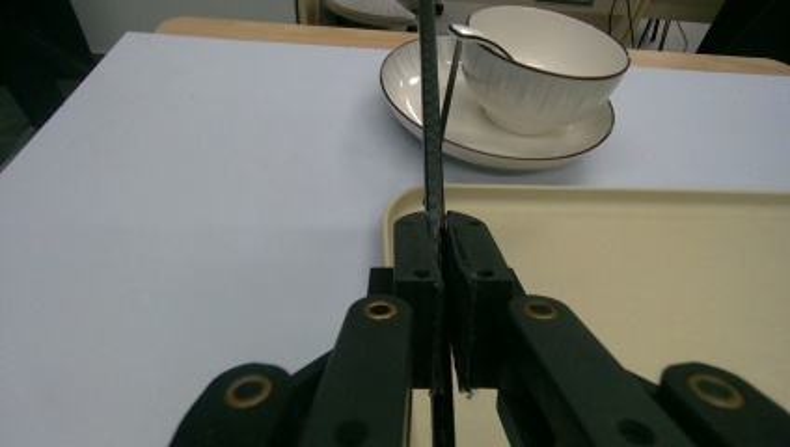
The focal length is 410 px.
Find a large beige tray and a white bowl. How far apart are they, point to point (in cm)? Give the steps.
Large beige tray: pixel (666, 261), depth ≈ 24.6 cm
White bowl: pixel (535, 92), depth ≈ 25.5 cm
Gap across the image ≈ 13.2 cm
Depth gap = 25.5 - 24.6 = 0.9 cm
Total distance = √(gap across the image² + depth gap²) = √(13.2² + 0.9²) = 13.2 cm
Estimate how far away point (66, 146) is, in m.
0.265
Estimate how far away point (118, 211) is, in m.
0.232
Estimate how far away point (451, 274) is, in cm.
8.7
